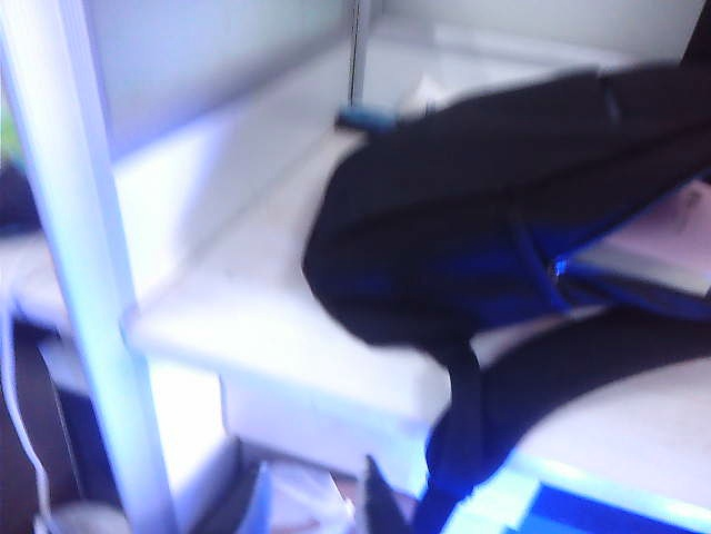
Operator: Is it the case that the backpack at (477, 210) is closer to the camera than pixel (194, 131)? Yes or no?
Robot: yes
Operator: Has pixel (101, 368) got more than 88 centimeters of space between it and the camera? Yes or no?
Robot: no
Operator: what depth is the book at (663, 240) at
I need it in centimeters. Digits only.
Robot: 40
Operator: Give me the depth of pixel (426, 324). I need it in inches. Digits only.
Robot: 15
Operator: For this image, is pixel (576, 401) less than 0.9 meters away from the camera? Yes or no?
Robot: yes
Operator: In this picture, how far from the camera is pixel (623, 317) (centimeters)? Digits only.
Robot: 40
